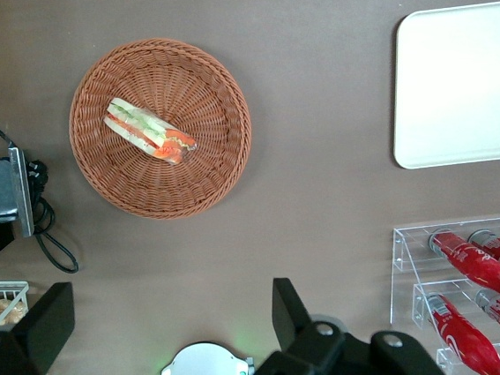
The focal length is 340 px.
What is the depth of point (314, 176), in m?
0.630
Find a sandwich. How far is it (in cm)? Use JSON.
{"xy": [149, 130], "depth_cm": 50.0}
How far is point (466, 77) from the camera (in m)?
0.582
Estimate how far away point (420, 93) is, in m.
0.589
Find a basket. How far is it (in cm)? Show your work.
Position in the image: (215, 172)
Opposite edges: (69, 128), (250, 128)
Span in pixels = 250 - 69 = 181 px
Real span ≈ 29.4 cm
Distance from the camera = focal length * real span / span in pixels = 340 * 29.4 / 181 = 55.2 cm
